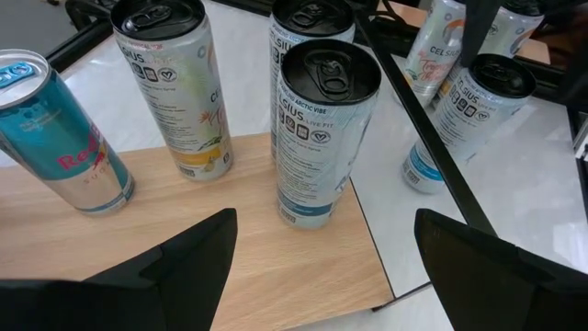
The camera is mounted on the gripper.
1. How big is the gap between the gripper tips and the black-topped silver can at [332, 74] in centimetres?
8.5 cm
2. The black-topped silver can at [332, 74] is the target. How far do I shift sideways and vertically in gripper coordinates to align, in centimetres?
right 0.8 cm / up 4.8 cm
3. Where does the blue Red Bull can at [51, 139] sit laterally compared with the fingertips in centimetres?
left 16.5 cm
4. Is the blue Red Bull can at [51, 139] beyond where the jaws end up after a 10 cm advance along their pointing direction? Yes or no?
no
